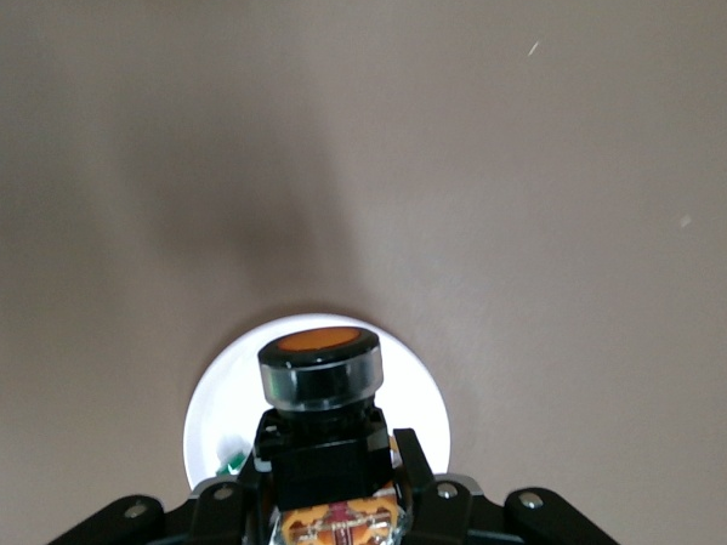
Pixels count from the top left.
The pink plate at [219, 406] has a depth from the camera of 12.4 inches.
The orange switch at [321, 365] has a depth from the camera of 5.0 inches.
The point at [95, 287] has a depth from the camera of 12.7 inches.
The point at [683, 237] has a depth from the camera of 13.0 inches.
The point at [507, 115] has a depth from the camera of 12.8 inches.
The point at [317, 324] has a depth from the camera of 12.4 inches.
